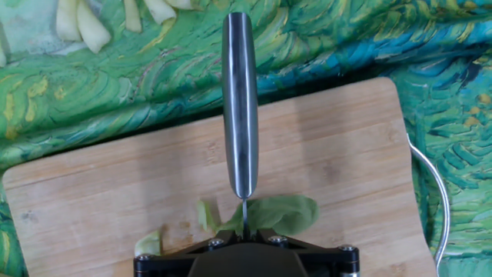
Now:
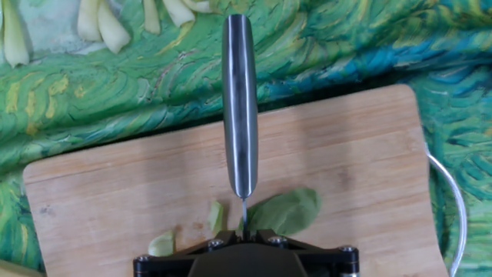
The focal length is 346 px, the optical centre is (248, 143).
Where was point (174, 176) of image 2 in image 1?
[160, 176]
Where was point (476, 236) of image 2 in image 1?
[459, 224]
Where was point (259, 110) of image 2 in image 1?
hidden
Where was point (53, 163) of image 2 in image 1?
[34, 166]
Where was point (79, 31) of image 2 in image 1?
[58, 31]
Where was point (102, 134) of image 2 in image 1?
[84, 135]
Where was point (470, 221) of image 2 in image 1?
[453, 210]
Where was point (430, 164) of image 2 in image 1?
[413, 154]
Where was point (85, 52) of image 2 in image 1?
[65, 53]
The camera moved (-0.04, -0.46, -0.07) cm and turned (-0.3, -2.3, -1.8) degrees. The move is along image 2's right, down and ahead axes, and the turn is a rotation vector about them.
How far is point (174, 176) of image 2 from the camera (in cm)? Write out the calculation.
In image 1: (160, 176)
Lens distortion: small
Without the rotation = (160, 176) rotated by (0.3, 2.3, 1.8) degrees = (174, 171)
Disparity in y = 171 − 176 = -5 px, too small to triangulate
Depth by eye ≈ 29.3 cm
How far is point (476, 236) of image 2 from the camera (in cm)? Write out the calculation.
In image 1: (459, 224)
Lens distortion: small
Without the rotation = (459, 224) rotated by (0.3, 2.3, 1.8) degrees = (476, 231)
Disparity in y = 231 − 236 = -5 px, too small to triangulate
Depth by eye ≈ 31.1 cm
